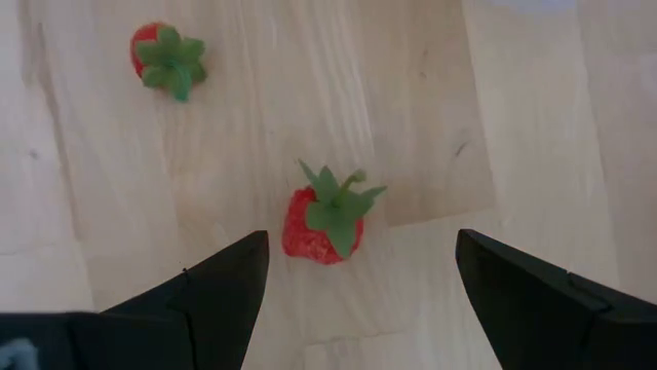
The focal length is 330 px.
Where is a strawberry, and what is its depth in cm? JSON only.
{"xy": [165, 54], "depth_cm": 13.4}
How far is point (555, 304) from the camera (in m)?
0.065
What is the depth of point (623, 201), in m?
0.141
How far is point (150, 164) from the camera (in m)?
0.150
